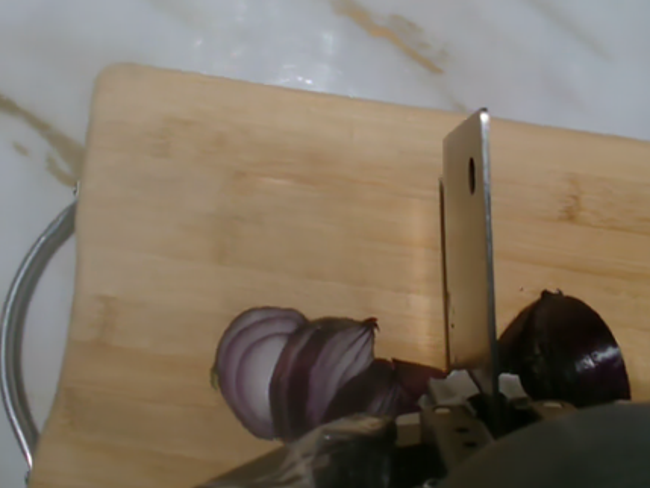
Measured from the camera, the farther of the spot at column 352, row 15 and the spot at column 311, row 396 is the spot at column 352, row 15.
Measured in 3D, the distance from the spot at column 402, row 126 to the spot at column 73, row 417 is 18.2 centimetres.
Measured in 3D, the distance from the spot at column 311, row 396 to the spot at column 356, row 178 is 9.3 centimetres.
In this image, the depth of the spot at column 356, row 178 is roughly 28.7 centimetres.
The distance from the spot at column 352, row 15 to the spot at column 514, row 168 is 10.1 centimetres.
